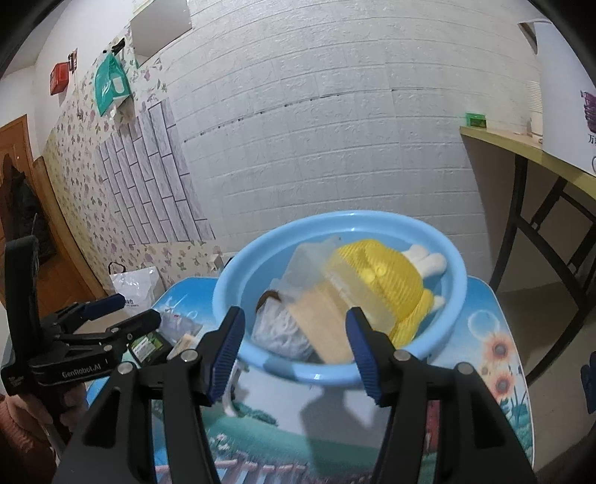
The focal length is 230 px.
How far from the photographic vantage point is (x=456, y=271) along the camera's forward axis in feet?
0.544

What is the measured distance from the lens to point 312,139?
0.589m

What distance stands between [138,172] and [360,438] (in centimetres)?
110.0

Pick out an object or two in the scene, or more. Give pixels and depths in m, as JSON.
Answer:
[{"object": "whitish bag", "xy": [279, 328], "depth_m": 0.184}, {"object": "yellow ribbed plush toy", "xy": [387, 275], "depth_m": 0.174}, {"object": "tan flat pack", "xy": [320, 319], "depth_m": 0.178}, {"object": "translucent plastic box", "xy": [357, 293], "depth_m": 0.169}]

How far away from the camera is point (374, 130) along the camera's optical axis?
534 millimetres

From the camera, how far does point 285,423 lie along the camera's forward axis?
173mm

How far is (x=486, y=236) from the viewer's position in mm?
594

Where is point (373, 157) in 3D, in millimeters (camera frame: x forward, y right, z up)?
(579, 218, 263)

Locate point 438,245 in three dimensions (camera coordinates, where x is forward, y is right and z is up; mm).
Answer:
(213, 153, 7)

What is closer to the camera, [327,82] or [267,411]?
[267,411]

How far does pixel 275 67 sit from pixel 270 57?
39 millimetres

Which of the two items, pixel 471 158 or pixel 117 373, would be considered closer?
pixel 117 373

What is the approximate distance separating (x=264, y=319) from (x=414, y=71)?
0.671m

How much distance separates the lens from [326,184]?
2.159 feet

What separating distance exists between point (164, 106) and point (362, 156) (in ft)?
2.305

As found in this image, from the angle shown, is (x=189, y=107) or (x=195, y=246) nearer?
(x=189, y=107)

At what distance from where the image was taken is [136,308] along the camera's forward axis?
1.051 m

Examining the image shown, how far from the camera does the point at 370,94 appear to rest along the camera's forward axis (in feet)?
1.572
